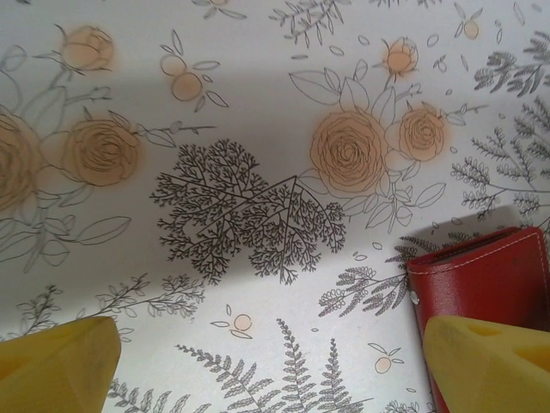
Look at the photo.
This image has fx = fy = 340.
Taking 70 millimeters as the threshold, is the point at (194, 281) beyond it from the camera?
yep

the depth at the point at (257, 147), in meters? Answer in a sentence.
From the lens, the point at (257, 147) is about 0.146 meters away.

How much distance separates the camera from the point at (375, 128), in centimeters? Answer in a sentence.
Seen from the camera, the point at (375, 128) lies at a depth of 16.1 centimeters.

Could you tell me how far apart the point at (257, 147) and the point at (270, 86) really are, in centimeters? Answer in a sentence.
The distance from the point at (257, 147) to the point at (270, 86) is 2.8 centimeters.

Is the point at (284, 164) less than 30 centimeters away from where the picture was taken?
yep

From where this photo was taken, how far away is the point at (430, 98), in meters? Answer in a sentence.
The distance from the camera to the point at (430, 98) is 0.169 meters.

